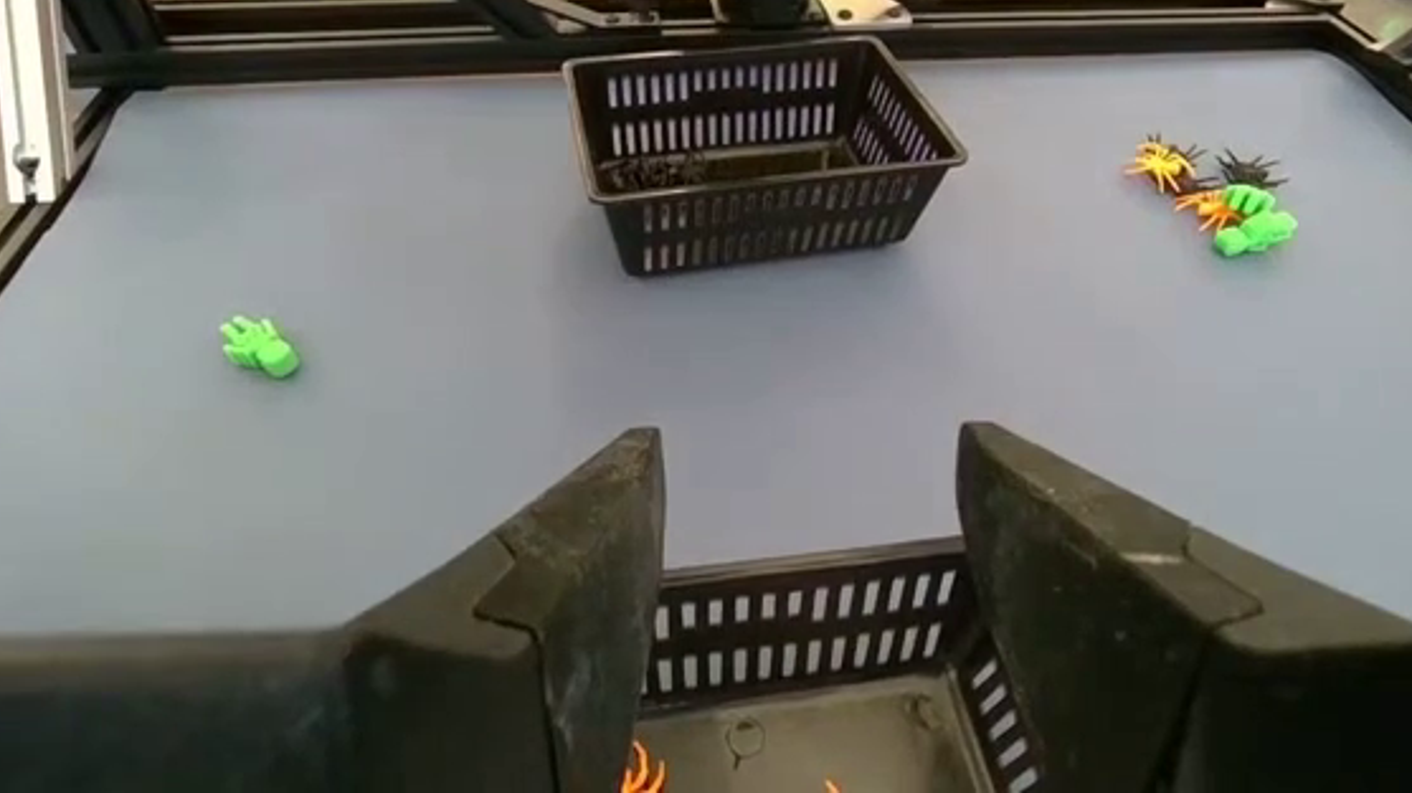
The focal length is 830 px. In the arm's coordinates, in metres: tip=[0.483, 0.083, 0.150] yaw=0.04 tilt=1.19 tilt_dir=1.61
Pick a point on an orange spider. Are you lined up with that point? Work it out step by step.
Orange spider: pixel (1205, 201)
Where the gripper would land if it went straight down: below the image
Error right in the image ≈ 0.223 m
Error up in the image ≈ 0.271 m
Image right, in the arm's axes = (cos(yaw), sin(yaw)) = (cos(0.04), sin(0.04)) = (0.999, 0.040)
Image up, in the arm's axes = (-sin(yaw), cos(yaw)) = (-0.040, 0.999)
Move = error right × image right + error up × image up = 0.223 × (0.999, 0.040) + 0.271 × (-0.040, 0.999) = (0.212, 0.280) m
New position = tip + move = (0.483, 0.083) + (0.212, 0.280) = (0.695, 0.363) m
Distance to move = √(0.212² + 0.280²) = 0.351 m
Lined up (within 0.02 m)? 0.351 ≥ 0.02, so no
